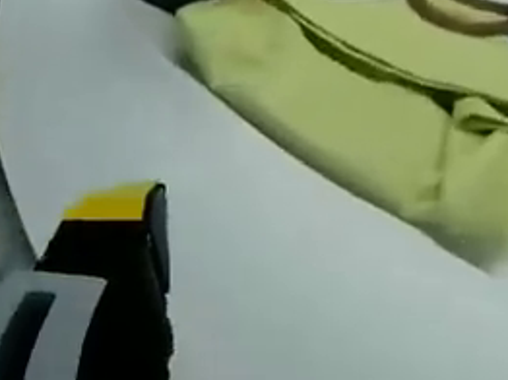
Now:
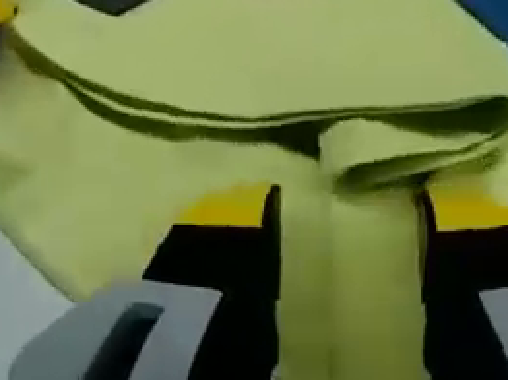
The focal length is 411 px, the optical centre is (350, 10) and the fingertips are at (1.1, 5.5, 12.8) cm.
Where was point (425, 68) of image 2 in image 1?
[506, 92]
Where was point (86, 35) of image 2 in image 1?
[319, 3]
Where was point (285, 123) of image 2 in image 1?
[445, 88]
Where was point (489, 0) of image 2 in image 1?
out of view
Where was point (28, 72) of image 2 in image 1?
[267, 7]
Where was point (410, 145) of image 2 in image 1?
[496, 116]
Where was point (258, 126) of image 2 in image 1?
[430, 86]
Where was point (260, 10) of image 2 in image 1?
[428, 32]
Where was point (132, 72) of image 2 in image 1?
[353, 37]
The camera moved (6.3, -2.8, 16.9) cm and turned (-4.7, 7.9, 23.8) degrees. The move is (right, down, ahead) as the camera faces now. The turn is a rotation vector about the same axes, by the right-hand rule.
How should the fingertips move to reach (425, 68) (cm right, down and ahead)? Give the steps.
Match in image 1: (506, 92)
Lens distortion: large, but it has little effect on this depth
Corrected for the turn = (506, 92) rotated by (4.7, -7.9, -23.8) degrees = (456, 1)
Disparity in y = 1 - 68 = -67 px
Pixels from centre = 1 - 10 = -9 px
Depth = (focal length · move down - pixels from centre · move ahead) / disparity = (411 · (-2.8) - (-9) · 16.9) / (-67) = (-1150.8 - (-152.1)) / (-67) = -998.7 / (-67) = 14.9 cm
Right of the camera = (x - centre x) · depth / focal length = (425 - 350) · 14.9 / 411 = 2.7 cm
Down from the camera = (y - centre y) · depth / focal length = (68 - 10) · 14.9 / 411 = 2.1 cm
Offset = (right, down, depth) - fingertips = (2.7, 2.1, 14.9) - (1.1, 5.5, 12.8) = (1.6, -3.4, 2.1) cm
Would the fingertips close on that exact spot? no
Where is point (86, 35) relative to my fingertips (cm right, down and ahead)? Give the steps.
Match in image 1: (319, 3)
Lens distortion: too large to triangulate
Depth by eye ≈ 20.0 cm
Right of the camera ≈ -15.1 cm
Down from the camera ≈ 1.4 cm
Offset = (right, down, depth) - fingertips = (-15.1, 1.4, 20.0) - (1.1, 5.5, 12.8) = (-16.2, -4.1, 7.2) cm
Would the fingertips close on that exact spot? no
